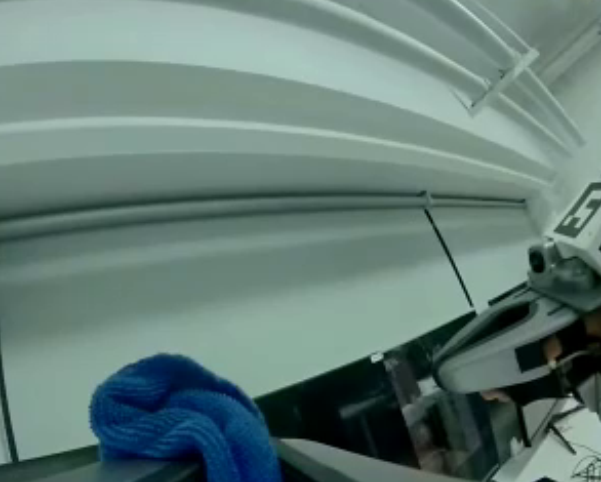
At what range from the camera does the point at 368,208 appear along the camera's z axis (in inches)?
52.77

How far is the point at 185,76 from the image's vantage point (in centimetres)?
76.4

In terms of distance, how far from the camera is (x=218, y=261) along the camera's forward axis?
0.872m

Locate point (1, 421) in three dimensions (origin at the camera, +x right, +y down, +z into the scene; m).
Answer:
(-0.624, 0.374, 0.396)

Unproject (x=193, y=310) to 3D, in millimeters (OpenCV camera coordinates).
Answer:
(-277, 182, 761)

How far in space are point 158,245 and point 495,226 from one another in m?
2.071

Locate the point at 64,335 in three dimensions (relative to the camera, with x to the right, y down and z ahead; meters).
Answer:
(-0.545, 0.212, 0.566)

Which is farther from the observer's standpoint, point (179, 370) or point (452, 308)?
point (452, 308)

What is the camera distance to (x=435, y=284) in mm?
1339

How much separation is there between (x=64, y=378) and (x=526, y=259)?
8.647 feet

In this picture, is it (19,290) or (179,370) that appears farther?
(19,290)

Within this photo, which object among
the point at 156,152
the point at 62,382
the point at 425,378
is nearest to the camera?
the point at 62,382

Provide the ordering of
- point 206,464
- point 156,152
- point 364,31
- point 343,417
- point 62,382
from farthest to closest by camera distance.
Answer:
1. point 364,31
2. point 156,152
3. point 62,382
4. point 343,417
5. point 206,464

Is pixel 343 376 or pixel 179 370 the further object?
pixel 343 376

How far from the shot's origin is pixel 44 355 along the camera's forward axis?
1.704 feet

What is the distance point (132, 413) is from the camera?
0.072 m

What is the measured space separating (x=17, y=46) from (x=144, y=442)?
947 mm

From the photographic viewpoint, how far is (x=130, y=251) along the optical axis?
0.751 metres

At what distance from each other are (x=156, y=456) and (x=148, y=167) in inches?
30.78

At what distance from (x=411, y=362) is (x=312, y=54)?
1.160m

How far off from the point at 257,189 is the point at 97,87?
0.563 metres

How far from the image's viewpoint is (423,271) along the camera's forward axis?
1.337 m

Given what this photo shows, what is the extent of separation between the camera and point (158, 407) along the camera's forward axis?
0.079 meters
